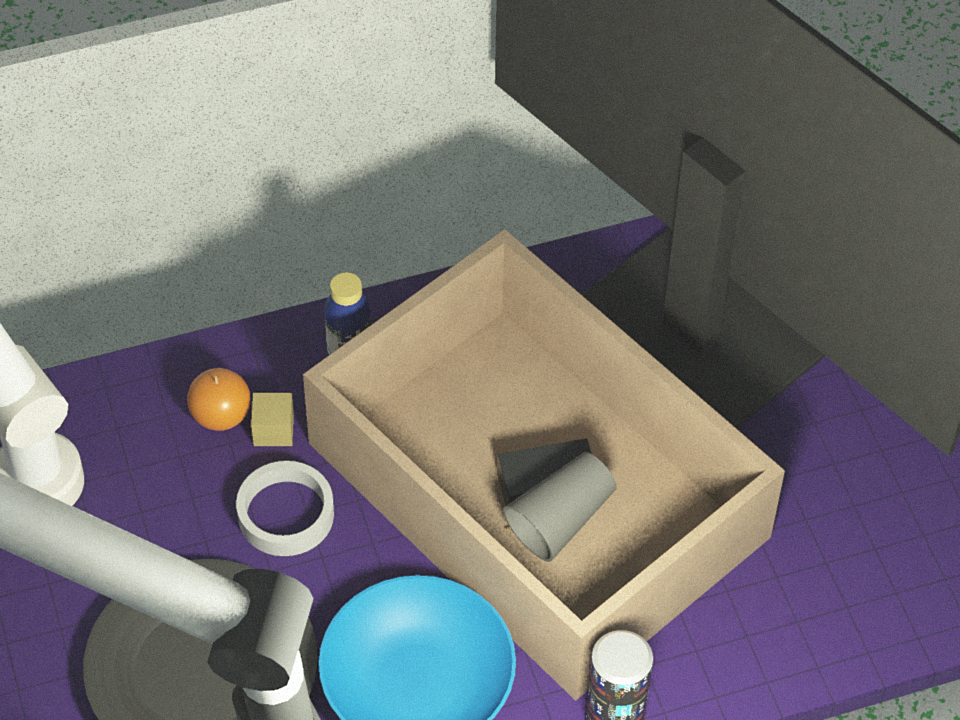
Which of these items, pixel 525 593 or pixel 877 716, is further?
pixel 877 716

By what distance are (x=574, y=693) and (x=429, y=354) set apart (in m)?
0.40

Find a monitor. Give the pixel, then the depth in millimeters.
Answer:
(757, 197), 2253 millimeters

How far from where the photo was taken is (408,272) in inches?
110.94

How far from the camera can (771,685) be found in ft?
7.39

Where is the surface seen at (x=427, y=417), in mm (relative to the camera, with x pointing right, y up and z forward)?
(-52, -57, 2415)

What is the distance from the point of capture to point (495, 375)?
2445 millimetres

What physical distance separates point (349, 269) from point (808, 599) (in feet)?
2.42

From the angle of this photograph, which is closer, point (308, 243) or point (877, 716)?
point (308, 243)

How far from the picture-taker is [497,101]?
2.62 m

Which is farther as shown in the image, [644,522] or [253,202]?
[253,202]

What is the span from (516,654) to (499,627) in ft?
0.14

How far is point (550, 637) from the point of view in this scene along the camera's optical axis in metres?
2.20

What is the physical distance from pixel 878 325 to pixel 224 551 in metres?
0.65

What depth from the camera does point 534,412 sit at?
242.0 centimetres

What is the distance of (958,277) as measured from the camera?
2.08 meters

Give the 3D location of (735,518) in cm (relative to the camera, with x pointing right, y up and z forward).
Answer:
(23.4, -14.5, 223.3)

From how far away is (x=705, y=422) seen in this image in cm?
228.4

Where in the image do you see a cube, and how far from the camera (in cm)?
[272,419], 237.1 cm
